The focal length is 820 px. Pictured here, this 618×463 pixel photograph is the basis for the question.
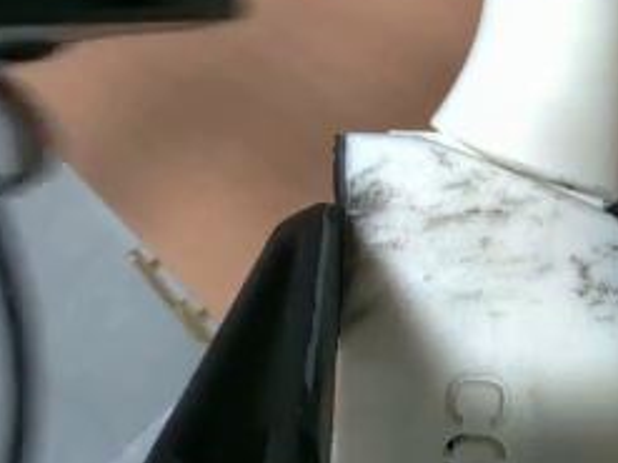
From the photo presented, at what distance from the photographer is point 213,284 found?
59.2 cm

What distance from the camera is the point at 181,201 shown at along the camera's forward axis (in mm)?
660

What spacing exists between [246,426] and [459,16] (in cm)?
66.1

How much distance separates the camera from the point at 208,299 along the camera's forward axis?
582 mm

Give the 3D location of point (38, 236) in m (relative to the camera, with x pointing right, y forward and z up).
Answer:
(-0.352, 1.142, -0.007)

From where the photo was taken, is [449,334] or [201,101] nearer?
[449,334]

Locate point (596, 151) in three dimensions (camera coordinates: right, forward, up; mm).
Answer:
(41, 112, 11)

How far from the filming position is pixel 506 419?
112 mm

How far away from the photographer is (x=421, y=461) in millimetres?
114

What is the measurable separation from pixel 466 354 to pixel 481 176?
25mm

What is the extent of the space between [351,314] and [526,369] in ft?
0.085

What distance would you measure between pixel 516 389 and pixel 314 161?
0.537 metres

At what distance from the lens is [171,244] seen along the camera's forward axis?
634 millimetres

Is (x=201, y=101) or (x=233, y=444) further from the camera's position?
(x=201, y=101)

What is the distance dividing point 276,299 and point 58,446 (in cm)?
134.7

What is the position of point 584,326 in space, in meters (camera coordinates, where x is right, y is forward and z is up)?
(0.039, 0.111, -0.013)

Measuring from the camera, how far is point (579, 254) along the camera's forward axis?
11.1 centimetres

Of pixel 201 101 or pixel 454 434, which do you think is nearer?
pixel 454 434

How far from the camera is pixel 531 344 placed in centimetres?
11.1

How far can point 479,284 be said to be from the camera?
113mm

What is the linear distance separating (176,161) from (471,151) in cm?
59.4
